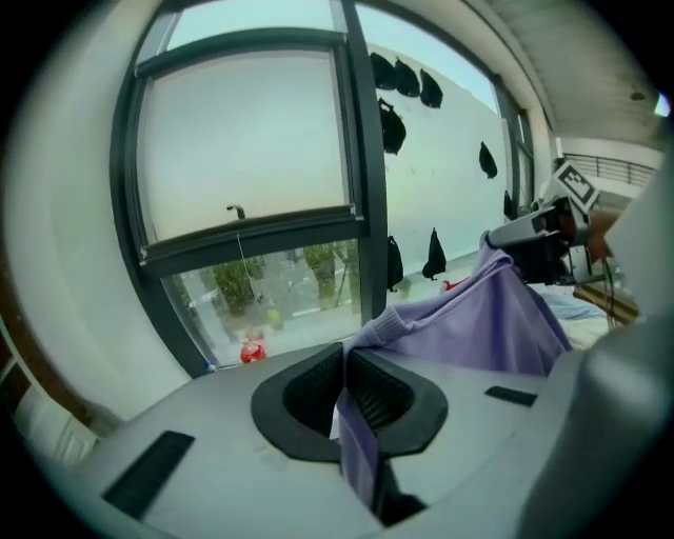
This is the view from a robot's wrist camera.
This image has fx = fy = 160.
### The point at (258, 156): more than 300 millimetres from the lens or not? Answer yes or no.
yes

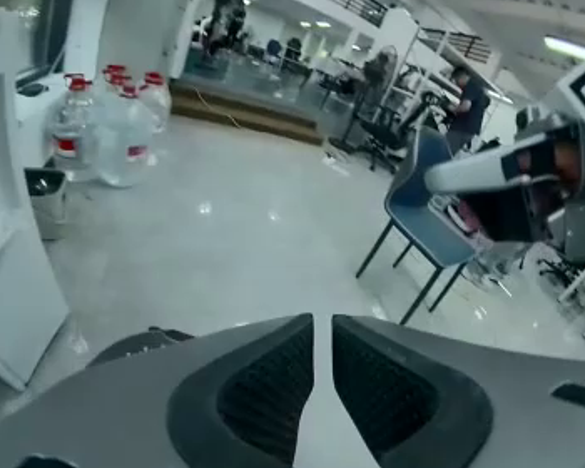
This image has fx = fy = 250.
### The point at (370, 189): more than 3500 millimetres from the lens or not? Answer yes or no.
no

